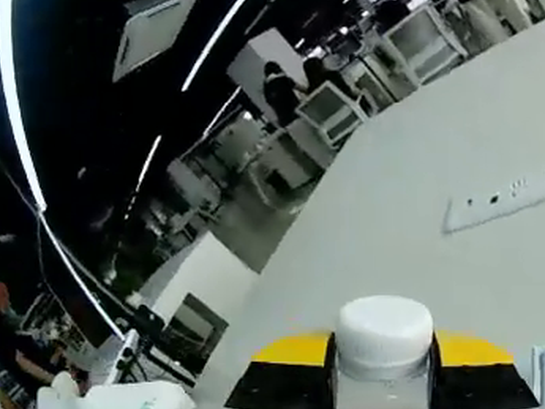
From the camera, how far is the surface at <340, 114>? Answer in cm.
Its depth is about 281.7 centimeters.
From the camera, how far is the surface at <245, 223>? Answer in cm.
Its depth is about 503.4 centimeters.
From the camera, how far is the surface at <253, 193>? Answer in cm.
Its depth is about 513.6 centimeters.
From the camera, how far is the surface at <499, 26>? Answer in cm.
Its depth is about 174.3 centimeters.
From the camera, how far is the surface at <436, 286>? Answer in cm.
Its depth is about 27.3 centimeters.
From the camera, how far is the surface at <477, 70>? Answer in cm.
Its depth is about 58.4 centimeters.
